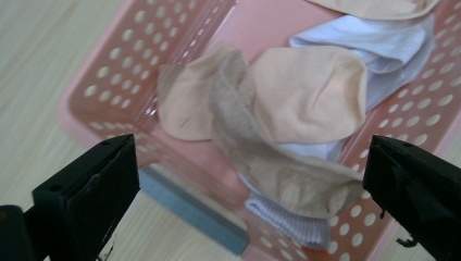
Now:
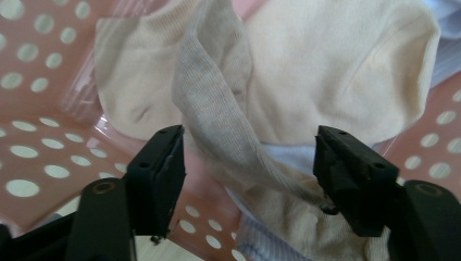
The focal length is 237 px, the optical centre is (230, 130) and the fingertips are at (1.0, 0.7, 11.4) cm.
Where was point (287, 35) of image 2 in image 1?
[276, 72]
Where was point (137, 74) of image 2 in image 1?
[182, 97]
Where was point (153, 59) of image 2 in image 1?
[192, 88]
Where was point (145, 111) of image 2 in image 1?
[186, 121]
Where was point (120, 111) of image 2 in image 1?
[170, 121]
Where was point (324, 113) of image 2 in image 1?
[302, 120]
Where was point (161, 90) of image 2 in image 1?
[197, 107]
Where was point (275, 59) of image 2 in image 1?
[269, 87]
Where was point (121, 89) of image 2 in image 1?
[171, 107]
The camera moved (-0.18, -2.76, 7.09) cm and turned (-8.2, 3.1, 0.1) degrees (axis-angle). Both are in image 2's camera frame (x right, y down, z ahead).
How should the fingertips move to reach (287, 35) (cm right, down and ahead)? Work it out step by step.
Match in image 1: (276, 72)
Lens distortion: small
With the camera's turn undone = (276, 72) rotated by (8.2, -3.1, -0.1) degrees = (265, 35)
Shift in x = 265 − 287 = -22 px
Pixels from centre = 265 − 230 = 35 px
Depth = (focal length × move right − pixels from centre × move ahead) ÷ shift = (237 × (-0.18) − 35 × 7.09) ÷ (-22) = (-42.66 − 248.15) ÷ (-22) = -290.81 ÷ (-22) = 13.2 cm
Right of the camera = (x − centre x) × depth ÷ focal length = (287 − 230) × 13.2 ÷ 237 = 3.2 cm
Down from the camera = (y − centre y) × depth ÷ focal length = (35 − 130) × 13.2 ÷ 237 = -5.3 cm
Offset = (right, down, depth) − fingertips = (3.2, -5.3, 13.2) − (1.0, 0.7, 11.4) = (2.2, -6.0, 1.8) cm
Between the fingers? no
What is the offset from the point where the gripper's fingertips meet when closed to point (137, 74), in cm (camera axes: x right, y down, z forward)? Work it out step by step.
Match in image 1: (182, 97)
Lens distortion: small
With the camera's turn undone = (182, 97) rotated by (8.2, -3.1, -0.1) degrees = (167, 61)
Shift in x = 167 − 137 = 30 px
Pixels from centre = 167 − 230 = -63 px
Depth = (focal length × move right − pixels from centre × move ahead) ÷ shift = (237 × (-0.18) − (-63) × 7.09) ÷ 30 = (-42.66 − (-446.67)) ÷ 30 = 404.01 ÷ 30 = 13.5 cm
Right of the camera = (x − centre x) × depth ÷ focal length = (137 − 230) × 13.5 ÷ 237 = -5.3 cm
Down from the camera = (y − centre y) × depth ÷ focal length = (74 − 130) × 13.5 ÷ 237 = -3.2 cm
Offset = (right, down, depth) − fingertips = (-5.3, -3.2, 13.5) − (1.0, 0.7, 11.4) = (-6.3, -3.9, 2.1) cm
Between the fingers? no
